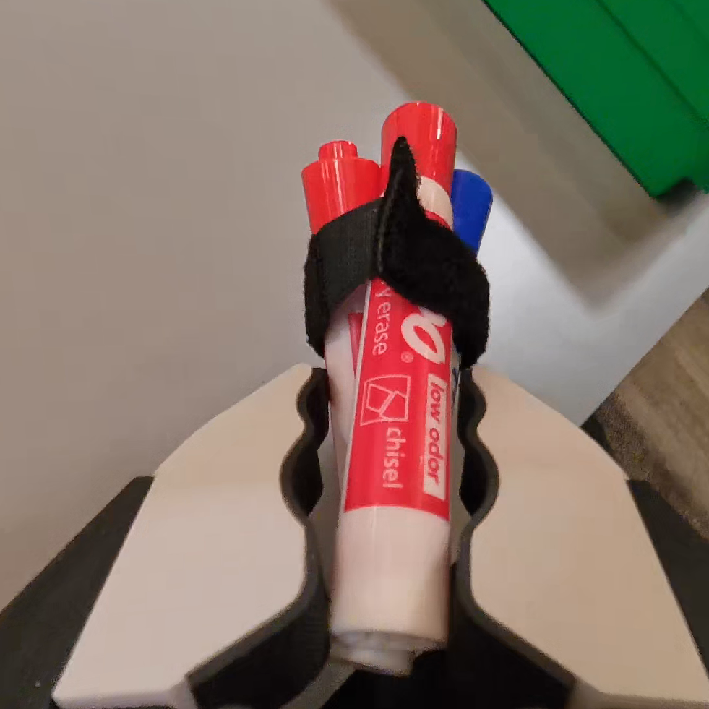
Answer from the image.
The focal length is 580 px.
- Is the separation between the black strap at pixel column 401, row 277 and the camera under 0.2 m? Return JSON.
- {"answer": true}
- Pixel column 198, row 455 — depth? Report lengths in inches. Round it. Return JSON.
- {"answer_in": 4}
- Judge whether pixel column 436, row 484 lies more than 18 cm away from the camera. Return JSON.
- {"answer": false}
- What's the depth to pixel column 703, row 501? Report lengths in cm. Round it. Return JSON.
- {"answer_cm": 136}
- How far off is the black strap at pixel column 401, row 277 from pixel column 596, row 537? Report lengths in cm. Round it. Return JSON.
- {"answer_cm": 5}
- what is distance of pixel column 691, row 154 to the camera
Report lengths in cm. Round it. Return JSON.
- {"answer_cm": 36}
